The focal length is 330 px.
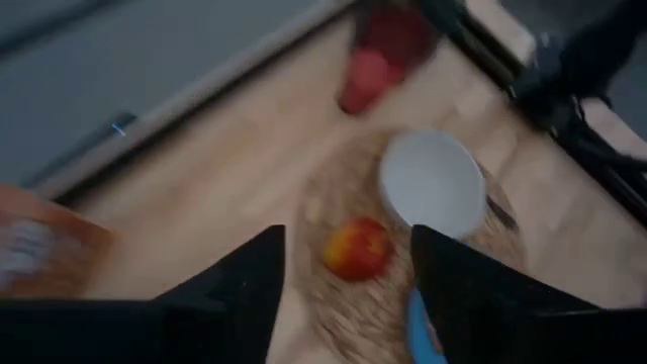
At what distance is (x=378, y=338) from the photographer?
42.2 centimetres

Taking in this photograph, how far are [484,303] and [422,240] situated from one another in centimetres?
3.1

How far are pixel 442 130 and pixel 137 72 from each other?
479 millimetres

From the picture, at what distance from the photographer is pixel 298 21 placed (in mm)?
543

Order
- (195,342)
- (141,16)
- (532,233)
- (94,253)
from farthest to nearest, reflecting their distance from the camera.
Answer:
(532,233)
(141,16)
(94,253)
(195,342)

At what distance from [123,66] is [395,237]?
44.9 cm

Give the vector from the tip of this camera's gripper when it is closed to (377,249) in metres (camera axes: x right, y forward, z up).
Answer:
(0.048, 0.258, -0.053)

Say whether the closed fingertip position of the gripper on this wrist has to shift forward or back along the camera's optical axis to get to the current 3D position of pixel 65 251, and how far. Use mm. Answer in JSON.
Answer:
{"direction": "forward", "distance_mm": 177}

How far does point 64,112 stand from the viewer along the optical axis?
40.9 cm

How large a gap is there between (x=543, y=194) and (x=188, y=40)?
64.4cm

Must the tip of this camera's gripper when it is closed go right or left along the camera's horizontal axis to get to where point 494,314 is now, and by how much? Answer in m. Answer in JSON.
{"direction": "right", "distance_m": 0.024}

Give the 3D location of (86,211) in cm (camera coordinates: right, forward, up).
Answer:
(-28.5, 38.6, -3.2)

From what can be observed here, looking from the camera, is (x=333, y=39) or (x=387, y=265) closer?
(x=387, y=265)

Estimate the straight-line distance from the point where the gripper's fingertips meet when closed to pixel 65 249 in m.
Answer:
0.301

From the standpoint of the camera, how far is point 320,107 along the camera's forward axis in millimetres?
513

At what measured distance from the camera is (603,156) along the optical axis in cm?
60.3

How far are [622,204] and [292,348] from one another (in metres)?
0.675

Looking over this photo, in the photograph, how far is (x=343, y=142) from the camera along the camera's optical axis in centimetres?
50.5

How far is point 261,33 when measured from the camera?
1.698ft

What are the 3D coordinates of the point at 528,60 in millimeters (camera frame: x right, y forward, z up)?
(410, 655, 253)

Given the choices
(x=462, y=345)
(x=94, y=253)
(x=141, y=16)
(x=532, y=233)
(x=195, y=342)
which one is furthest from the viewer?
(x=532, y=233)

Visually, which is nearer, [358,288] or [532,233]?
[358,288]

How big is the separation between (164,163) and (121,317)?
438mm

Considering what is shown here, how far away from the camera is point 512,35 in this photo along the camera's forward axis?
2.242 feet

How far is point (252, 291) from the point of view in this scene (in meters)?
0.068

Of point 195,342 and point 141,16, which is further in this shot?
point 141,16

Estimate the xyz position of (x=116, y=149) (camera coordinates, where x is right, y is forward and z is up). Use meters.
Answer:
(-0.260, 0.404, 0.045)
